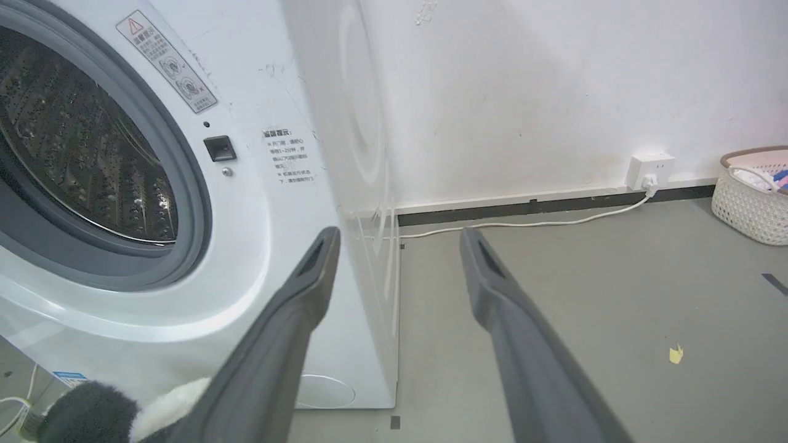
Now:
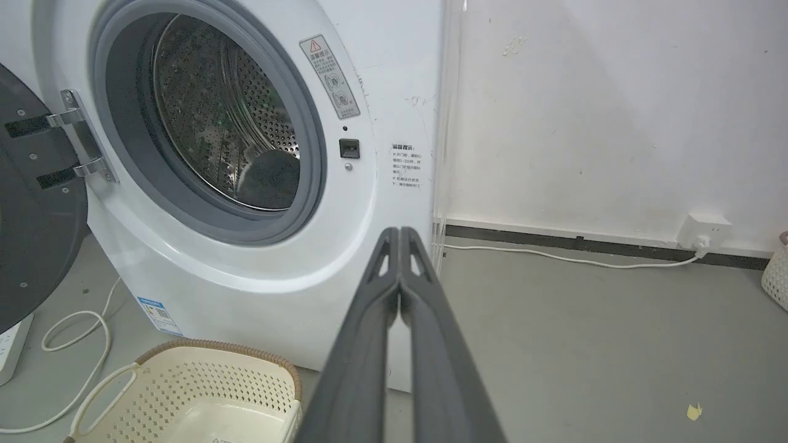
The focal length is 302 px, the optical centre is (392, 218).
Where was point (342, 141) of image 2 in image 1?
[209, 142]
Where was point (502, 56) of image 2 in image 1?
[414, 26]
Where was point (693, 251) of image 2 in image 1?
[643, 191]
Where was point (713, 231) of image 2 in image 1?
[658, 167]
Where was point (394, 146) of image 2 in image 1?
[266, 134]
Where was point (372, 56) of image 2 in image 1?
[198, 20]
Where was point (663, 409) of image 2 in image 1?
[645, 359]
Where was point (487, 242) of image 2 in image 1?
[444, 224]
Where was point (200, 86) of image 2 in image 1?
[57, 112]
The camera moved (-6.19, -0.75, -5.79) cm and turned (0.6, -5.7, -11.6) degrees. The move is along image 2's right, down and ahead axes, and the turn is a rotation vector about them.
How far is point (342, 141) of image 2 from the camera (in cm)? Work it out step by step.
Match in image 1: (209, 142)
Lens distortion: small
Without the rotation = (209, 142) rotated by (-0.6, 5.7, 11.6) degrees = (265, 119)
Shift in x = 265 - 342 = -77 px
Pixels from centre = 265 - 392 = -127 px
Depth = (focal length * move right - pixels from centre * move ahead) / shift = (302 * (-6.19) - (-127) * (-5.79)) / (-77) = (-1869.38 - 735.33) / (-77) = -2604.71 / (-77) = 33.8 cm
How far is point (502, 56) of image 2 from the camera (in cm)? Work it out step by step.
Match in image 1: (414, 26)
Lens distortion: small
Without the rotation = (414, 26) rotated by (-0.6, 5.7, 11.6) degrees = (483, 38)
Shift in x = 483 - 502 = -19 px
Pixels from centre = 483 - 392 = 91 px
Depth = (focal length * move right - pixels from centre * move ahead) / shift = (302 * (-6.19) - 91 * (-5.79)) / (-19) = (-1869.38 - (-526.89)) / (-19) = -1342.49 / (-19) = 70.7 cm
